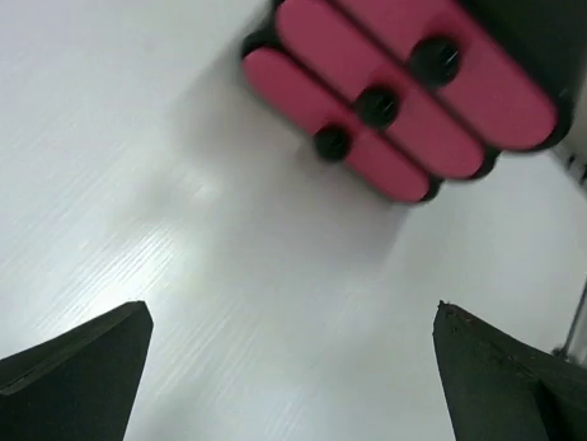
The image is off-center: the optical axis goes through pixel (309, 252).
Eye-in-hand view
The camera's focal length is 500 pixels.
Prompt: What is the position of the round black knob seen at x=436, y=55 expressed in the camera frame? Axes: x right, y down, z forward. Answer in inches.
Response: (2.8, -4.4, 11.0)

